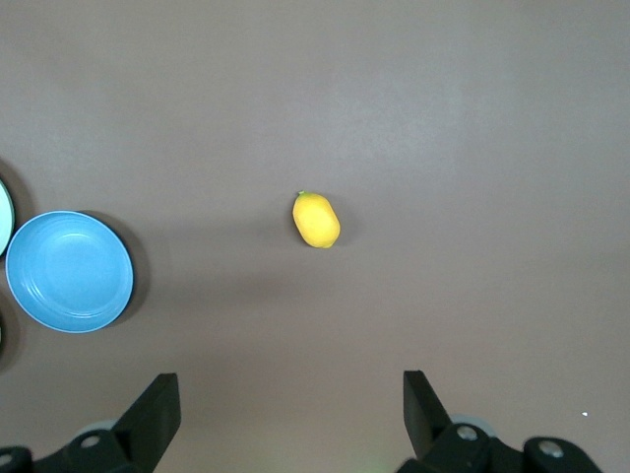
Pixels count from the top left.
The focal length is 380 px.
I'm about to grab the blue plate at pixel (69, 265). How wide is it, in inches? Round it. Around 8 inches.
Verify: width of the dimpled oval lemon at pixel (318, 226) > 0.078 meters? Nope.
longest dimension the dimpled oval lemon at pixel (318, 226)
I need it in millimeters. Around 93 millimeters.
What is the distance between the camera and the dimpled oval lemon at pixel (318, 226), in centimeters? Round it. Around 54 centimeters.
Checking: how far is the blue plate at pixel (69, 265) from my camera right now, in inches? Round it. Around 24 inches.
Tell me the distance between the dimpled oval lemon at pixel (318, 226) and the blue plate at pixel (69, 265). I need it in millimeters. Around 408 millimeters.
